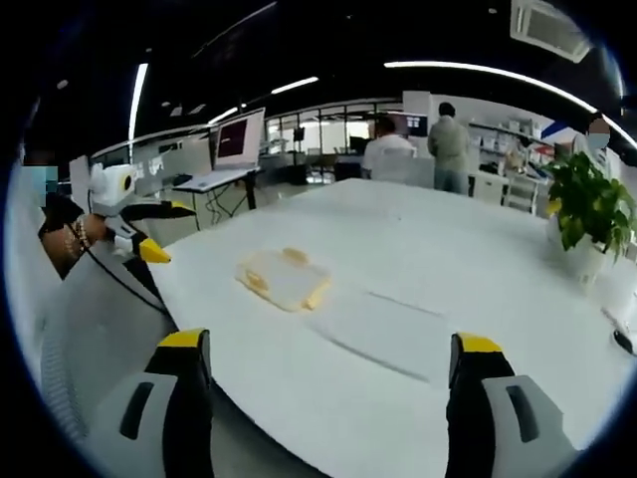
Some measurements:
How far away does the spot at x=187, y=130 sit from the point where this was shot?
158.4 inches

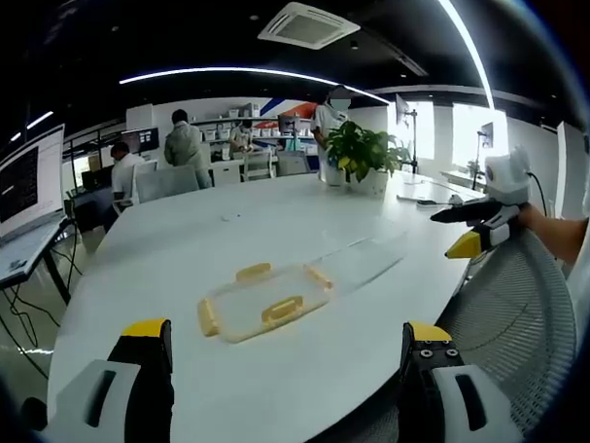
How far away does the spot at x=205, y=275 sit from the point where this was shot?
13.7 inches

